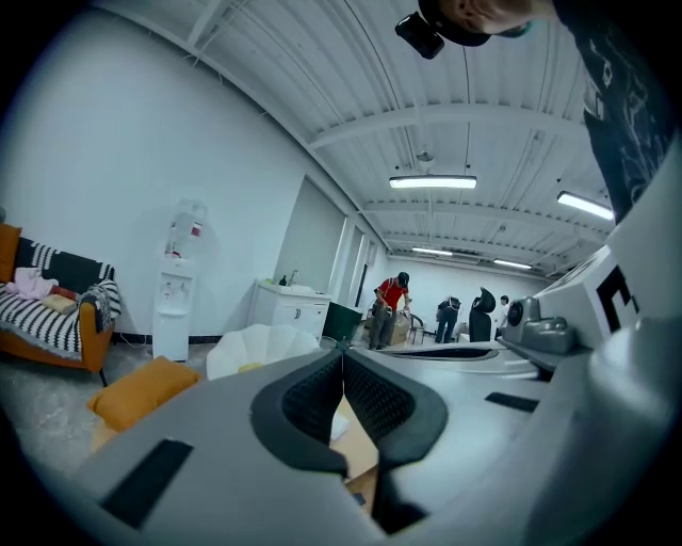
**Work out how far pixel (475, 261) is from the camera's viewpoint.**
383 cm.

**Work out how far pixel (221, 346) is from the camera's viewpoint.**
96 cm.

**Work out how far pixel (378, 267) is from the camera's viewpoint.**
491 cm.

**Work out how far pixel (286, 225) is from the camera's viewpoint.**
205 cm.

**Work out how far pixel (356, 287) is from the camera's viewpoint.**
422 cm.

**Work out how far pixel (275, 292) is from the camera's viewpoint.**
157 cm.

**please estimate depth for pixel (351, 144)**
189 cm from the camera.

**In three-dimensional space, how far apart are pixel (351, 144) and pixel (221, 346)?**
Around 269 cm, point to point.

